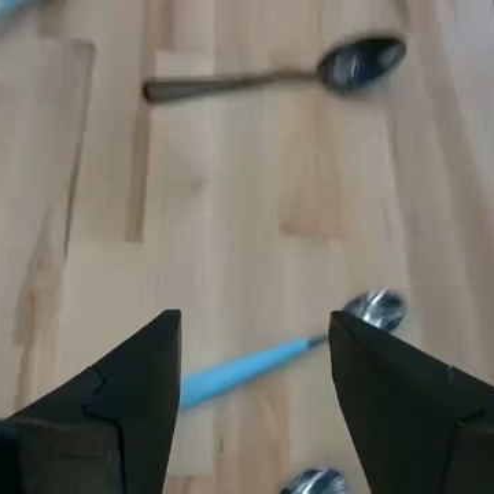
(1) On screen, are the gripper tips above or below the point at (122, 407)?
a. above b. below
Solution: a
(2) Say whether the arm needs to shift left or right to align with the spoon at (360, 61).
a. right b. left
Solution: a
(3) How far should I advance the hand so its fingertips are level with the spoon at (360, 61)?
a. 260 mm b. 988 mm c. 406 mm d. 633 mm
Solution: a
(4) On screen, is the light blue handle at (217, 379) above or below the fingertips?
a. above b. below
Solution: b
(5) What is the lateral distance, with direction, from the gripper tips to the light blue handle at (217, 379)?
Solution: Left: 10 mm
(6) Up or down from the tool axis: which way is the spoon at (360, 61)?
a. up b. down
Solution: a
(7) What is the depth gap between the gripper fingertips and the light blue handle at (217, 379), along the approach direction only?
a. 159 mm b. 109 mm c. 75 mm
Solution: b
